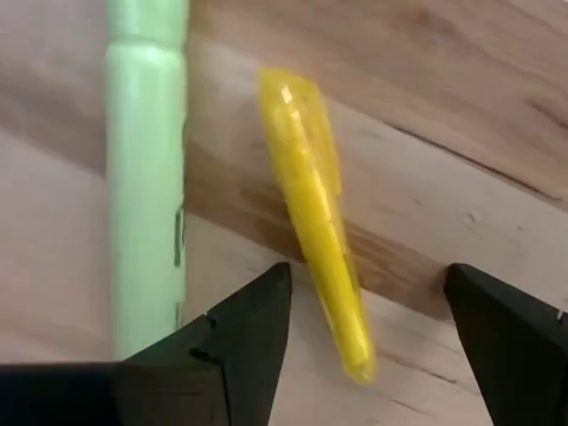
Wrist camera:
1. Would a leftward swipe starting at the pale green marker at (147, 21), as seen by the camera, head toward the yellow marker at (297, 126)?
No.
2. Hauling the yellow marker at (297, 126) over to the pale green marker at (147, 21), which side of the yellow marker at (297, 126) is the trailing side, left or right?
Right.
